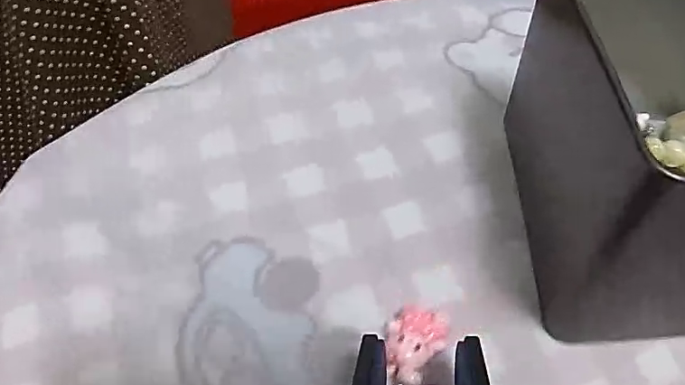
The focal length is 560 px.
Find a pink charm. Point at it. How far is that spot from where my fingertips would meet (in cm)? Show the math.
Where the fingertips would meet: pixel (418, 359), depth ≈ 13.1 cm
Pink charm: pixel (416, 335), depth ≈ 13.7 cm
Forward = object depth - fingertip depth = 13.7 - 13.1 = 0.6 cm
Right of the fingertips ≈ -0.1 cm
Down from the fingertips ≈ -0.4 cm
Total distance = √(forward² + right² + down²) = √(0.6² + (-0.1)² + (-0.4)²) = 0.7 cm
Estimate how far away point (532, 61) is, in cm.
16.4
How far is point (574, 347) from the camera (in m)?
0.146
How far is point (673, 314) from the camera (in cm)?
13.7
